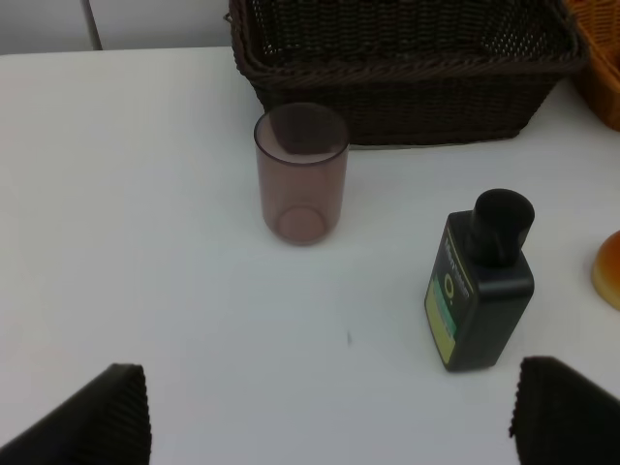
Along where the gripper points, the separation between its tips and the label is 8.9 in.
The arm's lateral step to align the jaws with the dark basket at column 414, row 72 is 3.0 in right.
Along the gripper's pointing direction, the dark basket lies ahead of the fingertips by 14.7 in.
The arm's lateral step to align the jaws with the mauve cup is 0.4 in left.
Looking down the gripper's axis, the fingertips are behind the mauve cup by 13.0 in.
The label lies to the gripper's right.
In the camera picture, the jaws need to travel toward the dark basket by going up.
